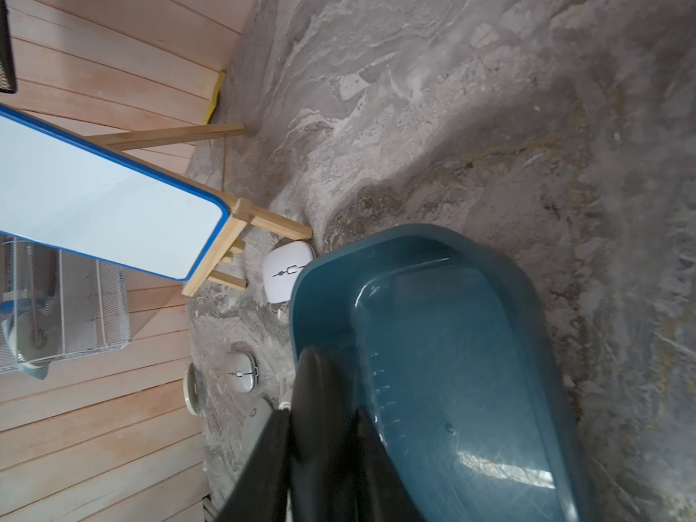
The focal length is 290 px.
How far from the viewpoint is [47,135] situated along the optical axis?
0.19m

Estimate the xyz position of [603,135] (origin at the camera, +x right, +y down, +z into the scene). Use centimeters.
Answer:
(11.8, -5.5, 14.8)

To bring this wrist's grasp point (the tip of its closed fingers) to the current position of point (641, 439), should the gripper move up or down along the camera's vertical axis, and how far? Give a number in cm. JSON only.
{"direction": "down", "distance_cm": 2.5}

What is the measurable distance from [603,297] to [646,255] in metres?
0.02

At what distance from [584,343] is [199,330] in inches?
27.75

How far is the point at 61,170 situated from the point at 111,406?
65.2 centimetres

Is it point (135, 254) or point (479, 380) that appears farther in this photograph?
point (135, 254)

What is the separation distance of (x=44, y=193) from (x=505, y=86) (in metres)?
0.38

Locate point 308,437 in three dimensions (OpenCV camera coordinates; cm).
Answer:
(-1.1, 4.3, 7.6)

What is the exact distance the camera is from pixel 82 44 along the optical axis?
1.279 feet

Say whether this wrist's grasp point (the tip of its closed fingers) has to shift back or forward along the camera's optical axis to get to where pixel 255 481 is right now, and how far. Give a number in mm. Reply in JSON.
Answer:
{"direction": "back", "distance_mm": 33}

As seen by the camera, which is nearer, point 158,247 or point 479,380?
point 479,380

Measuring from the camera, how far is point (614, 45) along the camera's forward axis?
5.62 inches

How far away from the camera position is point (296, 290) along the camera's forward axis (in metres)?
0.22

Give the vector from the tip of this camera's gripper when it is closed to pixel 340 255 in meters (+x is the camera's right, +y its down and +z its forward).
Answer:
(0.002, -0.053, 0.104)

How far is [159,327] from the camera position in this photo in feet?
2.42

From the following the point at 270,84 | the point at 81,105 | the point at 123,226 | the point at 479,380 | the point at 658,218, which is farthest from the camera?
the point at 81,105

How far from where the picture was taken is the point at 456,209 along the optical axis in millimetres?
200

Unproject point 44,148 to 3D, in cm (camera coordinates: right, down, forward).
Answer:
(-23.2, -8.0, 20.0)

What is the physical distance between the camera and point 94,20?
1.201 feet

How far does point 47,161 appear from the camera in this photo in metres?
0.21

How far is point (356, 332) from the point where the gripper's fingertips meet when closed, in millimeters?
167

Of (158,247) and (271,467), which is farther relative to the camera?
(158,247)

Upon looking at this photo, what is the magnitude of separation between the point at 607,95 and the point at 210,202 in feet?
0.88

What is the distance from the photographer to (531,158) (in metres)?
0.17

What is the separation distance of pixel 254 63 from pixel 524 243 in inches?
15.52

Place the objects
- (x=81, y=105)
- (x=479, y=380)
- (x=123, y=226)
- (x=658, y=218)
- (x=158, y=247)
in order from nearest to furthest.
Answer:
(x=658, y=218)
(x=479, y=380)
(x=123, y=226)
(x=158, y=247)
(x=81, y=105)
